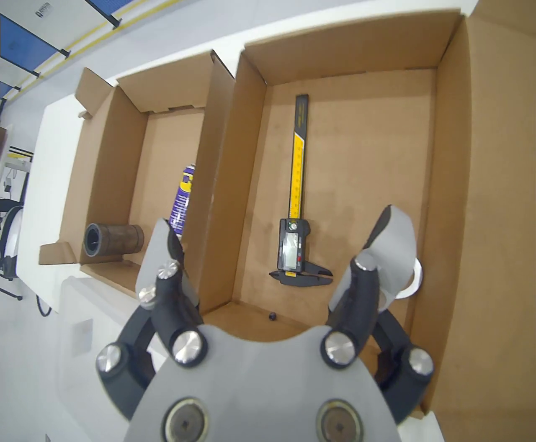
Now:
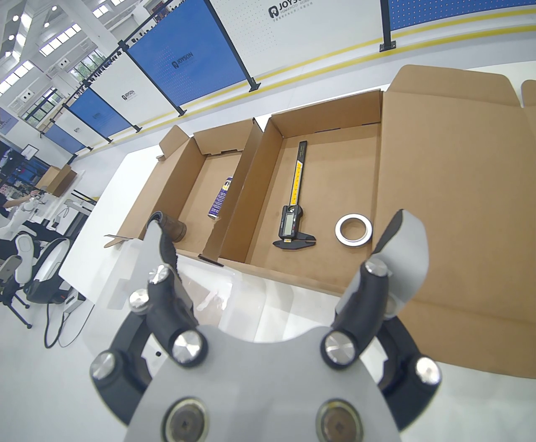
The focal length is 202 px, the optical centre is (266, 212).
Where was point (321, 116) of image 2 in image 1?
[337, 50]
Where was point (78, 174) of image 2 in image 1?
[8, 130]
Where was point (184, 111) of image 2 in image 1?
[119, 21]
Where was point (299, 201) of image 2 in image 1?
[303, 210]
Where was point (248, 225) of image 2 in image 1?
[230, 246]
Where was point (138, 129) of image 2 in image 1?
[66, 54]
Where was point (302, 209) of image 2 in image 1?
[310, 226]
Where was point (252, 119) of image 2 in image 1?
[210, 52]
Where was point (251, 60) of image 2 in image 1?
out of view
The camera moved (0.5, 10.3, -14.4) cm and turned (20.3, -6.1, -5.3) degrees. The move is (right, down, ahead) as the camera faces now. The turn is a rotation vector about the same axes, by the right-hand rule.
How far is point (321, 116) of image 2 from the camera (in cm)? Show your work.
Match in image 1: (337, 50)
Lens distortion: too large to triangulate
Estimated depth ≈ 39.0 cm
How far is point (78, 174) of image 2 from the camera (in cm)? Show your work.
Match in image 1: (8, 130)
Lens distortion: too large to triangulate
Estimated depth ≈ 206.8 cm
